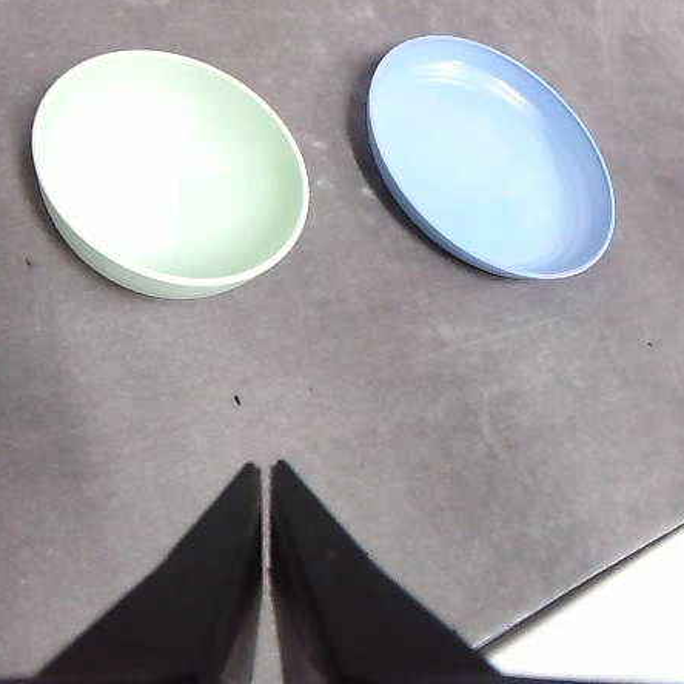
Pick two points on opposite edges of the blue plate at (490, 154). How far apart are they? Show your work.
Real span ≈ 20.0 cm
Opposite edges: (383, 57), (592, 266)
Span in pixels = √((592 − 383)² + (266 − 57)²) = 296 px
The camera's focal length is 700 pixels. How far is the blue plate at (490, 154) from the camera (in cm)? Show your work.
Depth = focal length × real span / span in pixels = 700 × 20.0 / 296 = 47.3 cm
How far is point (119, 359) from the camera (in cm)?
34.3
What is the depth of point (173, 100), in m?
0.381
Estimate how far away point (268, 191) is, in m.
0.378
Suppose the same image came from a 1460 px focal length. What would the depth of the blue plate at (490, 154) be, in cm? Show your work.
Depth = focal length × real span / span in pixels = 1460 × 20.0 / 296 = 98.6 cm
